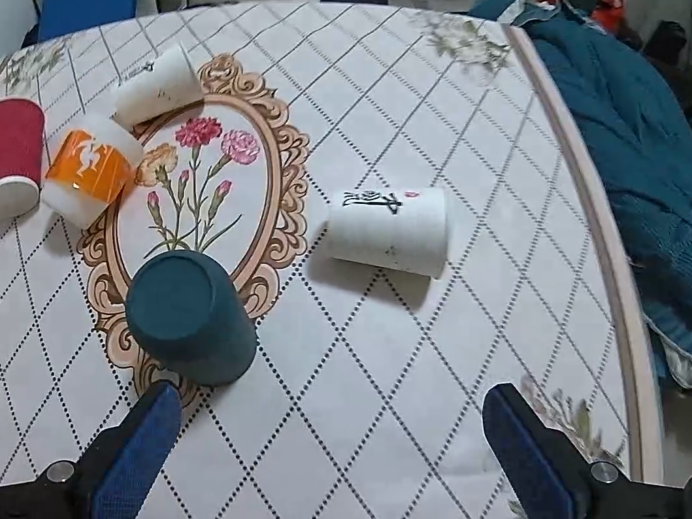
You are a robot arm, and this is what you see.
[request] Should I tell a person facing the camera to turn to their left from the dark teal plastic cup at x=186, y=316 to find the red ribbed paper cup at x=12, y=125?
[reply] No
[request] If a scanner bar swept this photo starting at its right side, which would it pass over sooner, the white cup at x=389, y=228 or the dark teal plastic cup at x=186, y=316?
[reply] The white cup
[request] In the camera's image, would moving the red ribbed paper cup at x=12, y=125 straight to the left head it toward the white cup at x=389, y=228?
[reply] No
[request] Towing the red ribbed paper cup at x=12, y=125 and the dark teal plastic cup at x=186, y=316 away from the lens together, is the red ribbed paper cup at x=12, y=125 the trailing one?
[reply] No
